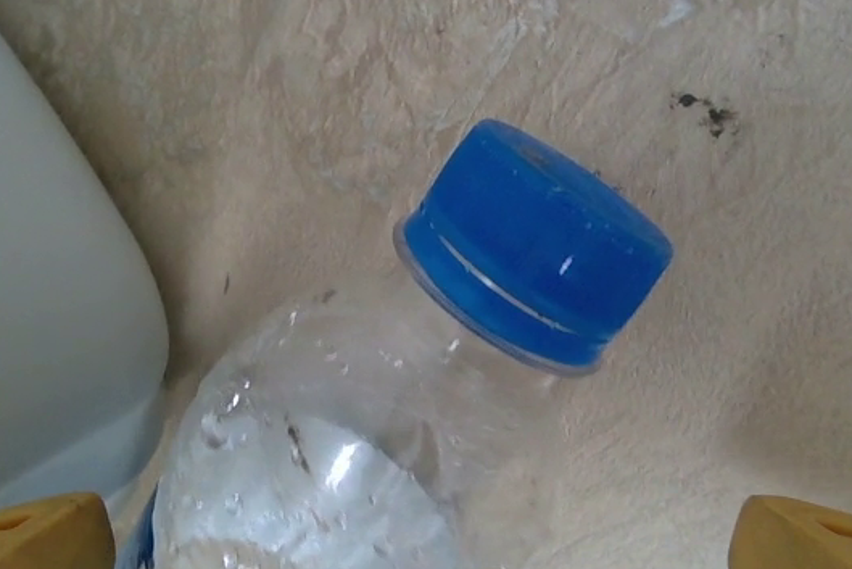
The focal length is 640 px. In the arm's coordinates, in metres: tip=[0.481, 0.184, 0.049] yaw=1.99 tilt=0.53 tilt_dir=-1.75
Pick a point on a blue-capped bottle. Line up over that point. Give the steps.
Blue-capped bottle: at (372, 510)
Going straight down, the gripper lands at: (421, 524)
Gap right in the picture ≈ 0.001 m
Gap up in the picture ≈ 0.009 m
Picture right, in the arm's axes = (cos(yaw), sin(yaw)) = (cos(1.99), sin(1.99)) = (-0.407, 0.913)
Picture up, in the arm's axes = (-sin(yaw), cos(yaw)) = (-0.913, -0.407)
Move = gap right × picture right + gap up × picture up = 0.001 × (-0.407, 0.913) + 0.009 × (-0.913, -0.407) = (-0.009, -0.003) m
Goal = tip + move = (0.481, 0.184) + (-0.009, -0.003) = (0.472, 0.181) m
Length of the move = √((-0.009)² + (-0.003)²) = 0.009 m
Lined up to begin with (within 0.02 m)? 0.009 < 0.02, so yes
